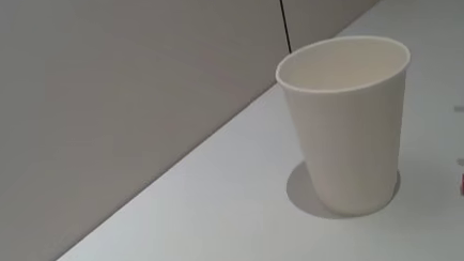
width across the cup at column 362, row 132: 7.2 cm.
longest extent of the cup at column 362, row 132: 13.1 cm.
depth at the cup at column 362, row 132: 27.1 cm.
